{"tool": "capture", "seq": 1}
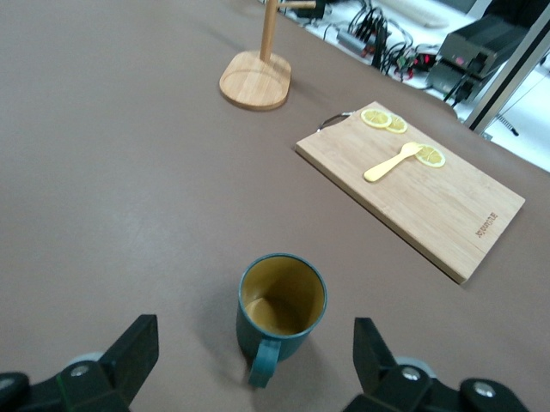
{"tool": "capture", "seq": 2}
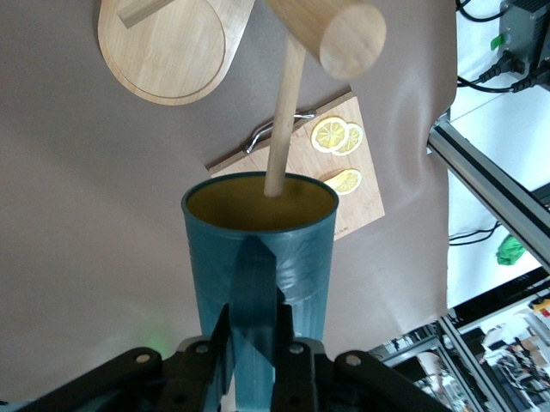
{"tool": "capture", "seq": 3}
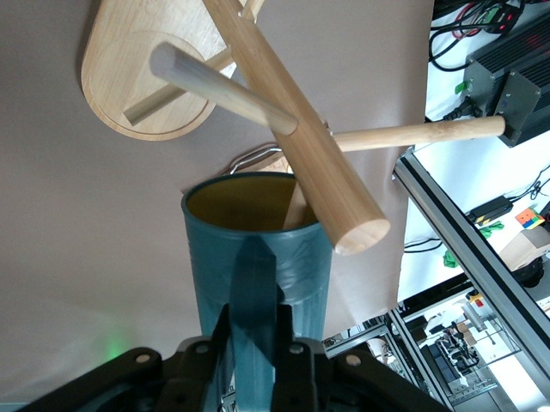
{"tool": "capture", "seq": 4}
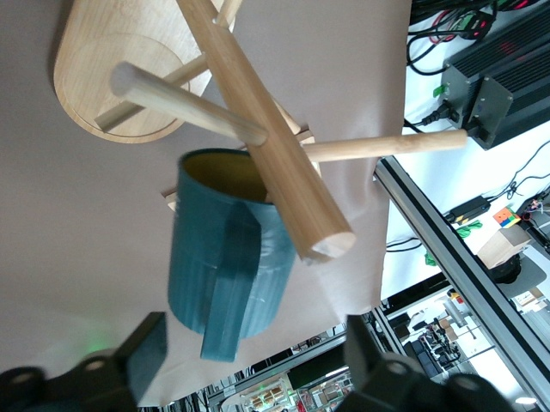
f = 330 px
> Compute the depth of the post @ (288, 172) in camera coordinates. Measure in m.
0.143
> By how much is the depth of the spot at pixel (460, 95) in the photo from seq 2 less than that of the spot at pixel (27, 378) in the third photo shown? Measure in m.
0.237
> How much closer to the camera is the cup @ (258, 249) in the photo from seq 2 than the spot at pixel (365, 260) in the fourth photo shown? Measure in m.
0.934
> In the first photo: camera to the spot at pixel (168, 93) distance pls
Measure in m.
0.626
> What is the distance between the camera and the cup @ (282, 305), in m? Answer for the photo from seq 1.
0.393
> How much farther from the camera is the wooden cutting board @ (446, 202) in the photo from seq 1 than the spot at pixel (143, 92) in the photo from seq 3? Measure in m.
0.184
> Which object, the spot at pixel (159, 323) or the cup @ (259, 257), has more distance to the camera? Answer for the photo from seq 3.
spot at pixel (159, 323)
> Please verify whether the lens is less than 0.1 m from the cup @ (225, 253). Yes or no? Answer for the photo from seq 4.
No.
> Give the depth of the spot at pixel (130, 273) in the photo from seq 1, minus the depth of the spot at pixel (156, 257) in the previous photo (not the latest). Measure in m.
-0.209
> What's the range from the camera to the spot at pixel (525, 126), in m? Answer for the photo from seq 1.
0.777
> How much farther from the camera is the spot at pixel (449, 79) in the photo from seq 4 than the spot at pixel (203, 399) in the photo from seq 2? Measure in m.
0.437
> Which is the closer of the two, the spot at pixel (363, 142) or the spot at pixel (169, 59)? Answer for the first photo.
spot at pixel (363, 142)
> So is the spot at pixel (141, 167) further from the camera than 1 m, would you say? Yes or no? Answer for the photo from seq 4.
No.
